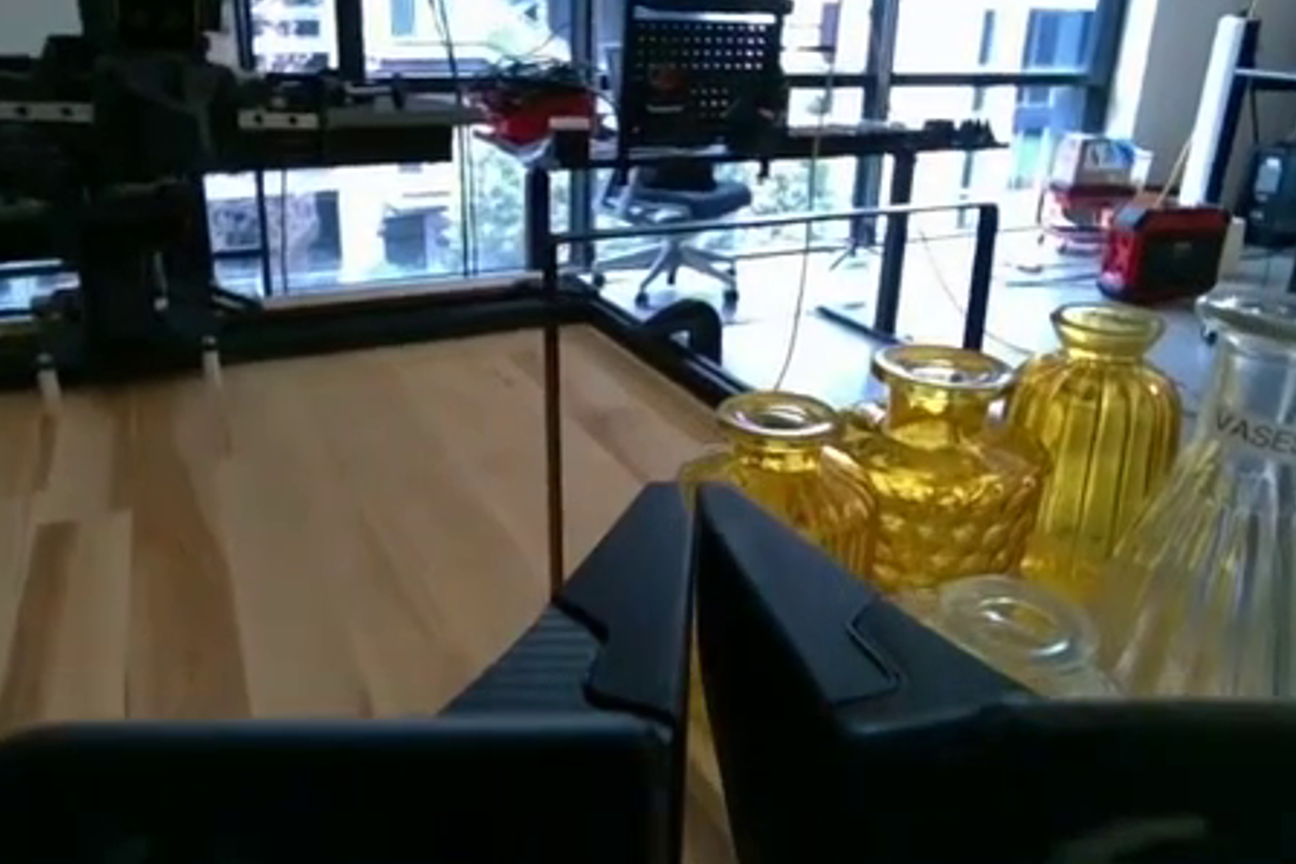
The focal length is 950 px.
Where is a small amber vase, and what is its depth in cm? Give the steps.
Position in the image: (955, 471)
Endpoints: (867, 472), (1042, 450)
Size in pixels = √((1042 − 867)² + (472 − 450)²) = 176 px
True size ≈ 5.7 cm
Distance = focal length × true size ÷ size in pixels = 950 × 5.7 ÷ 176 = 30.8 cm
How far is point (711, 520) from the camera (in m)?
0.09
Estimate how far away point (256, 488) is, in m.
0.53
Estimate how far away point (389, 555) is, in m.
0.47
